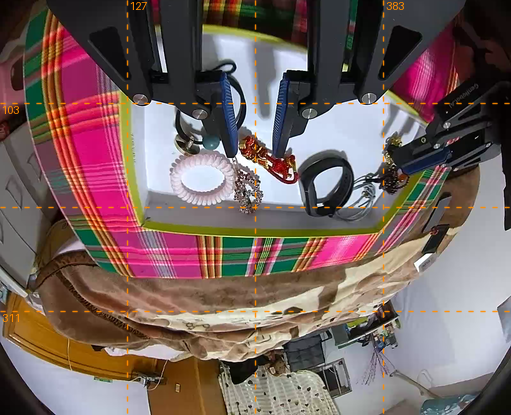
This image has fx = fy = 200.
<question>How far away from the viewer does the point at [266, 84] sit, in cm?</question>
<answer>12.1</answer>
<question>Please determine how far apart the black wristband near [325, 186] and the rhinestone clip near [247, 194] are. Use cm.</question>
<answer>8.1</answer>
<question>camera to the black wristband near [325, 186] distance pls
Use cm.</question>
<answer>19.5</answer>
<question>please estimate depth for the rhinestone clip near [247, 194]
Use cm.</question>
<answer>18.0</answer>
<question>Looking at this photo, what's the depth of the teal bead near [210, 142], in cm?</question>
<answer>13.3</answer>
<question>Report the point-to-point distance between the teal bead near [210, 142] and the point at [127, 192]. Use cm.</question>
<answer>10.2</answer>
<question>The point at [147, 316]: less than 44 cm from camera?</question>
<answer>No.</answer>
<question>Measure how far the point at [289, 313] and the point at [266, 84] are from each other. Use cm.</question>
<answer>73.5</answer>
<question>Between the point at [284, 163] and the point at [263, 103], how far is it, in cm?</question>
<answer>5.2</answer>
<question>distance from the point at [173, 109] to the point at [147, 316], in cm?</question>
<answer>74.3</answer>
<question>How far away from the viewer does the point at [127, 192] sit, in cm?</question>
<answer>16.0</answer>
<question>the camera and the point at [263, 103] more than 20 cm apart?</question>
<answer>No.</answer>
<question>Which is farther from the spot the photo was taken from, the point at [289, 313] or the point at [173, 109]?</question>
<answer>point at [289, 313]</answer>
